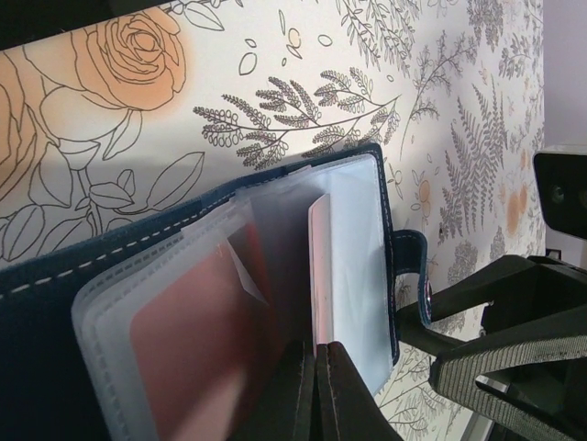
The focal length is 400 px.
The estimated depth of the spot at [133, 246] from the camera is 9.0 cm.
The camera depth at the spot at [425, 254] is 16.5 cm.
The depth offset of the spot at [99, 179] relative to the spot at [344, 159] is -5.9 cm.
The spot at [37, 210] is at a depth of 7.7 cm.
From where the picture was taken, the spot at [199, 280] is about 9.7 cm away.
